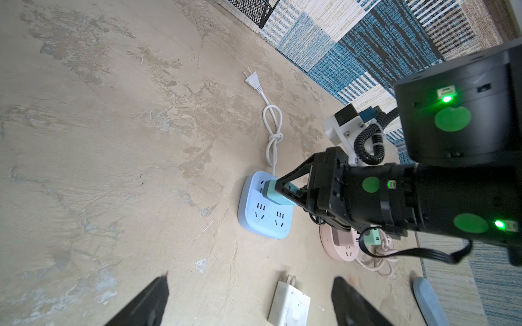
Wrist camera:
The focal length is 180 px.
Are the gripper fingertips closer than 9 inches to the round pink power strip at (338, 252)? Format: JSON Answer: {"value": false}
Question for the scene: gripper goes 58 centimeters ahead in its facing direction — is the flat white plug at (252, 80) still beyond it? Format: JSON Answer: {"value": false}
